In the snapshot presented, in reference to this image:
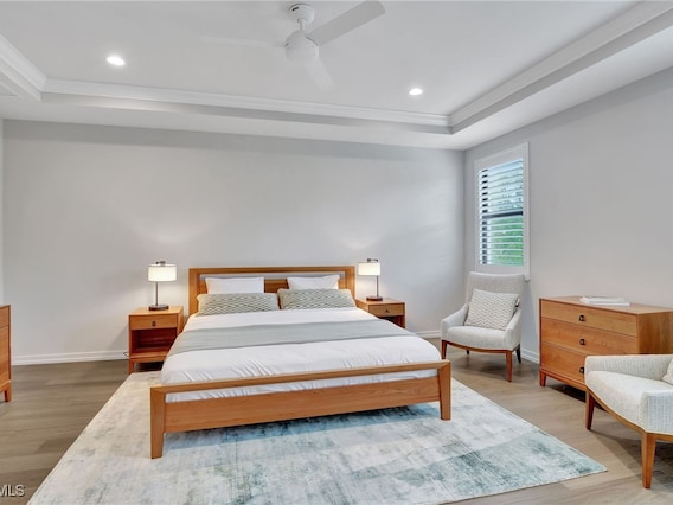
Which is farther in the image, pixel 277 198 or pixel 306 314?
pixel 277 198

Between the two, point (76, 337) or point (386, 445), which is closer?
point (386, 445)

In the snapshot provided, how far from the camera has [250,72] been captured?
3400 millimetres

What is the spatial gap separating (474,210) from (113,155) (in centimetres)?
475

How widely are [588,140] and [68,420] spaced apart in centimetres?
517

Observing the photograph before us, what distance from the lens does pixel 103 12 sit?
2501 millimetres

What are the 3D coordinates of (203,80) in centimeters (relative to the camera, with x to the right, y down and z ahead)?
(-128, -165, 353)

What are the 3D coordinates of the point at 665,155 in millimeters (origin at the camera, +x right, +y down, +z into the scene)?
(2628, -775, 3104)

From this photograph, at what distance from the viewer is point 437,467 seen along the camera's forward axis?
2.23 metres

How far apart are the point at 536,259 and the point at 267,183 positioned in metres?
3.37

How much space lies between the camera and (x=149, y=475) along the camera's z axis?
2.09m

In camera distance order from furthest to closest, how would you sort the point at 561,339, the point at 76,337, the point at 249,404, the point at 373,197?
the point at 373,197 → the point at 76,337 → the point at 561,339 → the point at 249,404

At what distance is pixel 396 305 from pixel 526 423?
82.2 inches

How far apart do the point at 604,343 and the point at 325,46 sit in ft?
10.7

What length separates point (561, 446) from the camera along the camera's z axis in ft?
8.17

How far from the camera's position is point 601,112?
361cm

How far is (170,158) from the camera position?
4.48 metres

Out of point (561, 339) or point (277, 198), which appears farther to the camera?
point (277, 198)

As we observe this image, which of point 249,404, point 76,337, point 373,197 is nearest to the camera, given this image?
point 249,404

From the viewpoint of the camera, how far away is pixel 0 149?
394cm

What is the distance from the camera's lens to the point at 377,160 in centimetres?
526

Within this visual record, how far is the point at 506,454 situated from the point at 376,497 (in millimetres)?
949

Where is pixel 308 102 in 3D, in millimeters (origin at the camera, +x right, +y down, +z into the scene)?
(-318, -1675, 4166)
